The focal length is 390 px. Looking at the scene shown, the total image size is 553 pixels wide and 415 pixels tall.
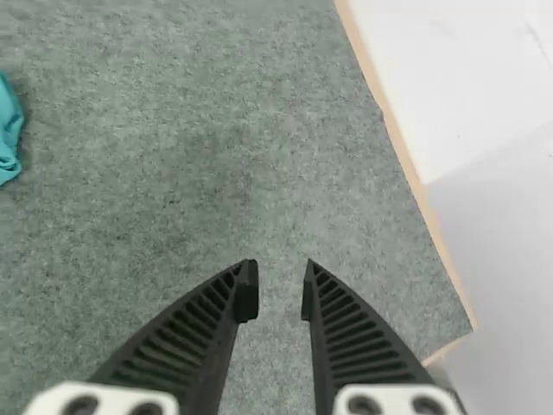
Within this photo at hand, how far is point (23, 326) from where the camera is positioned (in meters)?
0.272

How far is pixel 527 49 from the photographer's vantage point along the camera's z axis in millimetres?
399

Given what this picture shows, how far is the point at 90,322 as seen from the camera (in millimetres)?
291

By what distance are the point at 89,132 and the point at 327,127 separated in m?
0.257

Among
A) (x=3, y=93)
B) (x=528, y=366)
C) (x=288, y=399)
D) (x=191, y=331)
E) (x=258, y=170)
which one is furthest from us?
(x=528, y=366)

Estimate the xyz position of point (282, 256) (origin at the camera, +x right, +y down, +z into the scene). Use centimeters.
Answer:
(-0.2, 4.8, 38.9)

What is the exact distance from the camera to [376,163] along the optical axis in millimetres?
487

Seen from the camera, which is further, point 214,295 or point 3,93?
point 3,93

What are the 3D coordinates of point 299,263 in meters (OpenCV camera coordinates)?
(0.015, 0.056, 0.396)

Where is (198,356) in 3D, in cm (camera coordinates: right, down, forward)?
(-2.0, 3.4, 8.8)

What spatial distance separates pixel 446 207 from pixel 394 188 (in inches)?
2.93

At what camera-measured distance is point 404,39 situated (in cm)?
49.9

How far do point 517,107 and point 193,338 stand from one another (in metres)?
0.444

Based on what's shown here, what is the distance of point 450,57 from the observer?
461 millimetres

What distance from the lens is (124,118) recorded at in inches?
13.92

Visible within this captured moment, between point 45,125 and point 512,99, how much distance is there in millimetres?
454

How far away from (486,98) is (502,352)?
308 millimetres

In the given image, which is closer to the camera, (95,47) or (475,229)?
(95,47)

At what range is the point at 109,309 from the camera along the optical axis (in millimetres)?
300

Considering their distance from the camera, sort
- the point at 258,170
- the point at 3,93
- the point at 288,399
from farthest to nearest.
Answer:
the point at 258,170
the point at 288,399
the point at 3,93

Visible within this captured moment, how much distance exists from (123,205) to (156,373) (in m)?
0.276

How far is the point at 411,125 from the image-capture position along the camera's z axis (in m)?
0.515

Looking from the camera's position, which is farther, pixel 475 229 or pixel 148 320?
pixel 475 229
